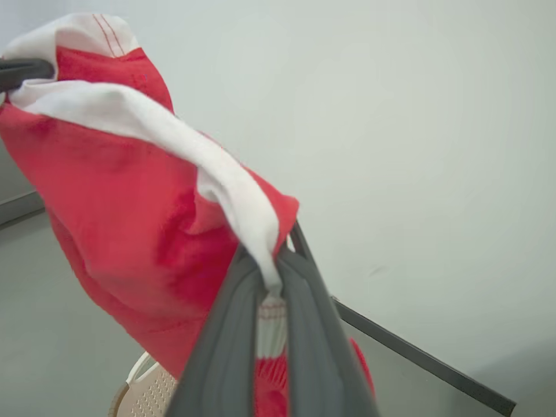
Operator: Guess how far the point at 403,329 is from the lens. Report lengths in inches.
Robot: ~22.9 inches
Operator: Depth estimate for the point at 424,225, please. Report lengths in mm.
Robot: ~479 millimeters
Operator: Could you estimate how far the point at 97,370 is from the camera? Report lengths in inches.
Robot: ~22.1 inches
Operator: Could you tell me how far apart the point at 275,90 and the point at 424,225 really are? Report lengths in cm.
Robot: ~36.7 centimeters
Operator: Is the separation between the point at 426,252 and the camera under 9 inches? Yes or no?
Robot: no
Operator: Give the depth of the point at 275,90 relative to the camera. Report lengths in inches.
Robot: ~22.3 inches
